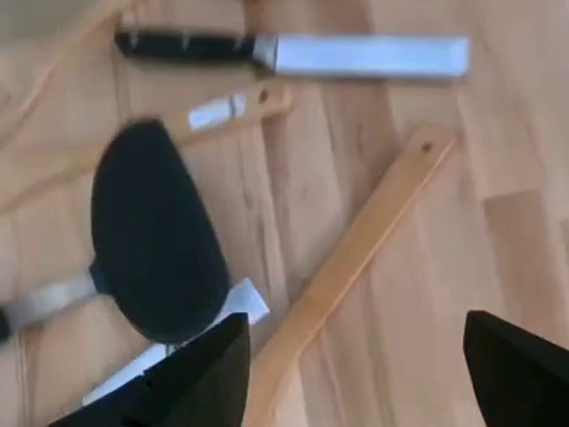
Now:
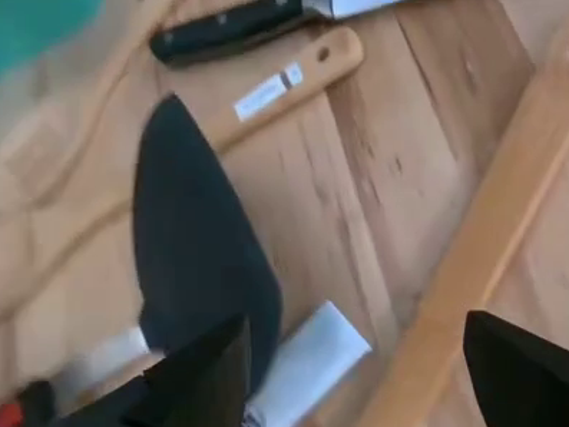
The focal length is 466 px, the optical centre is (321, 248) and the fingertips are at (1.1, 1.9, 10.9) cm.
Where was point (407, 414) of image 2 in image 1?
[286, 356]
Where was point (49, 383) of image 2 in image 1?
[2, 310]
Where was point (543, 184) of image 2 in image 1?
[390, 229]
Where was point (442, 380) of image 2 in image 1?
[311, 336]
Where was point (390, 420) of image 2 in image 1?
[276, 358]
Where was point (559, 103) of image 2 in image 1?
[408, 180]
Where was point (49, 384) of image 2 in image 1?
[3, 312]
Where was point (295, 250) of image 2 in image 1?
[224, 236]
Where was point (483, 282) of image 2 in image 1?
[346, 281]
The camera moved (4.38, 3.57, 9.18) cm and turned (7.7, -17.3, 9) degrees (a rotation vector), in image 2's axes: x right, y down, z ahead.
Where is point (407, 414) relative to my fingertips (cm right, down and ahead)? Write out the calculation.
In image 1: (286, 356)
Lens distortion: small
With the camera's turn undone = (286, 356) rotated by (-7.7, 17.3, -9) degrees = (454, 422)
Parallax in x = 454 - 407 = 47 px
Pixels from centre = 454 - 321 = 133 px
Depth = (focal length * move right - pixels from centre * move ahead) / parallax = (466 * 4.38 - 133 * 9.18) / 47 = (2041.08 - 1220.94) / 47 = 820.14 / 47 = 17.4 cm
Right of the camera = (x - centre x) * depth / focal length = (407 - 321) * 17.4 / 466 = 3.2 cm
Down from the camera = (y - centre y) * depth / focal length = (414 - 248) * 17.4 / 466 = 6.2 cm
From the fingertips = (right, down, depth) - fingertips = (3.2, 6.2, 17.4) - (1.1, 1.9, 10.9) = (2.1, 4.3, 6.5) cm
Would closing now pinch that exact spot? no
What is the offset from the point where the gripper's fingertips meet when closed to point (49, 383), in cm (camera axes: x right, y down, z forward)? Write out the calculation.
In image 1: (2, 310)
Lens distortion: small
With the camera's turn undone = (2, 310) rotated by (-7.7, 17.3, -9) degrees = (187, 397)
Parallax in x = 187 - 49 = 138 px
Pixels from centre = 187 - 321 = -134 px
Depth = (focal length * move right - pixels from centre * move ahead) / parallax = (466 * 4.38 - (-134) * 9.18) / 138 = (2041.08 - (-1230.12)) / 138 = 3271.2 / 138 = 23.7 cm
Right of the camera: about -14.1 cm
Down from the camera: about 7.0 cm
From the fingertips = (right, down, depth) - fingertips = (-14.1, 7.0, 23.7) - (1.1, 1.9, 10.9) = (-15.2, 5.1, 12.8) cm
Would closing now pinch that exact spot? no
